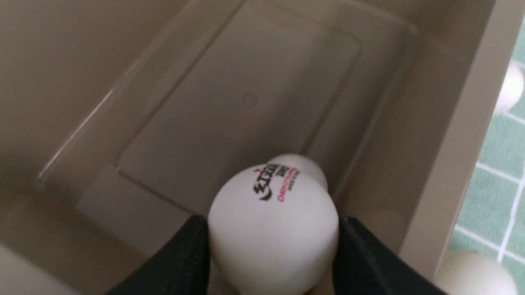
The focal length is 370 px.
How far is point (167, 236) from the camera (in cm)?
22.1
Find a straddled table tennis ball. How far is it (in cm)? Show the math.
Position in the image: (272, 217)
Edge pixels: (209, 229), (337, 229)
Size in the image = 337 - 209 = 128 px
Physical size ≈ 3.7 cm
Distance from the camera = focal length · physical size / size in the image = 370 · 3.7 / 128 = 10.7 cm
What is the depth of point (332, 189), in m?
0.238
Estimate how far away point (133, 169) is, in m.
0.241
